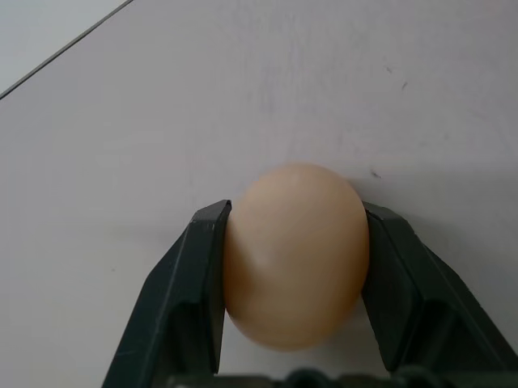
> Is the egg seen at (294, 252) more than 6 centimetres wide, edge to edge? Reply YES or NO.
NO.
